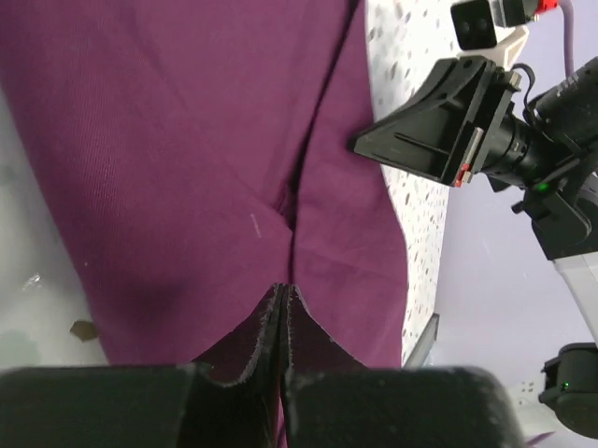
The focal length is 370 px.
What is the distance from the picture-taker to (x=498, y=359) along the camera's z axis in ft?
2.824

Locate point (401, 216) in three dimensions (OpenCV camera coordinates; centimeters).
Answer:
(13.4, -1.5, 50.8)

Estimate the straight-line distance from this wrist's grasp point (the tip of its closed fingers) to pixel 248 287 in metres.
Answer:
0.064

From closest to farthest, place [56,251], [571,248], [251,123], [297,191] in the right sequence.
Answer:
1. [56,251]
2. [251,123]
3. [297,191]
4. [571,248]

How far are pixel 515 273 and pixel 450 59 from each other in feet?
2.041

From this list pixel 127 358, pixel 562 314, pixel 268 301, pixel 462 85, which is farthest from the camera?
pixel 562 314

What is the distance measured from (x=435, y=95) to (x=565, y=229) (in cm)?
17.6

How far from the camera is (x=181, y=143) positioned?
17.0cm

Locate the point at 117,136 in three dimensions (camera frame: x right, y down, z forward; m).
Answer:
(-0.075, -0.036, 0.144)

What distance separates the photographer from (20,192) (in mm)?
127

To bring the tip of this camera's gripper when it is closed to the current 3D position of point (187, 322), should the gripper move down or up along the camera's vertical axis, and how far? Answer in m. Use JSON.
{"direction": "down", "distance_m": 0.022}

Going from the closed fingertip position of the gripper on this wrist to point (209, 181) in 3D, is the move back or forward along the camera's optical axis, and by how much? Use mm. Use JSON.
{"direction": "forward", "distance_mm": 38}

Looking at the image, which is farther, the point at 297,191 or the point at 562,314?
the point at 562,314

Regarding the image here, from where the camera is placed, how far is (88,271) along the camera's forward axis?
148 mm

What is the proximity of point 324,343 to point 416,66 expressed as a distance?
0.441 meters

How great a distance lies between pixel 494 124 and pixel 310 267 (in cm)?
18.6

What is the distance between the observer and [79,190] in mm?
136

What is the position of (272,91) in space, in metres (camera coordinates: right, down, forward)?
(-0.020, -0.085, 0.226)

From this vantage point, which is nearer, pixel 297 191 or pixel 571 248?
pixel 297 191

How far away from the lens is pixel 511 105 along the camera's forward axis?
306mm

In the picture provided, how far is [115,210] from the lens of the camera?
0.475 feet

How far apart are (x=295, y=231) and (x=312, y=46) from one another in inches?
5.12

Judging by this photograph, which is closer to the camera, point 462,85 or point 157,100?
point 157,100

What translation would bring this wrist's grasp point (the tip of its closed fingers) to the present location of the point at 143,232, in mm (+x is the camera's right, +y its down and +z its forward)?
(-61, -22, 7)

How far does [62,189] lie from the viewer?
0.133 metres

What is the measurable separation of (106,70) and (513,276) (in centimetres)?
84.3

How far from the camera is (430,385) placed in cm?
3.3
